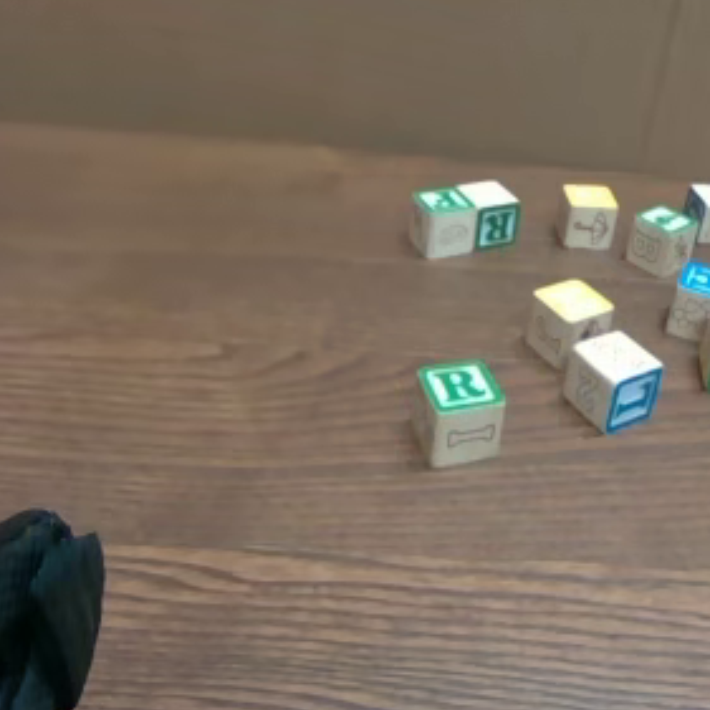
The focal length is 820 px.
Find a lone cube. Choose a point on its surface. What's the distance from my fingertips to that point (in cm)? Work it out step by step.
Where the fingertips would meet: pixel (471, 560), depth: about 9.5 cm
Lone cube: pixel (461, 408), depth: about 32.4 cm
Forward = object depth - fingertip depth = 32.4 - 9.5 = 22.9 cm
Right of the fingertips: about -0.6 cm
Down from the fingertips: about 2.1 cm
Straight-line distance = sqrt(forward^2 + right^2 + down^2) = sqrt(22.9^2 + (-0.6)^2 + 2.1^2) = 23.0 cm
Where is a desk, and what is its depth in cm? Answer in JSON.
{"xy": [46, 370], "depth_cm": 36.3}
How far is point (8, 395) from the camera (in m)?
0.346
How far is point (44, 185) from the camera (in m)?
0.509
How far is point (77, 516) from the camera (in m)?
0.297
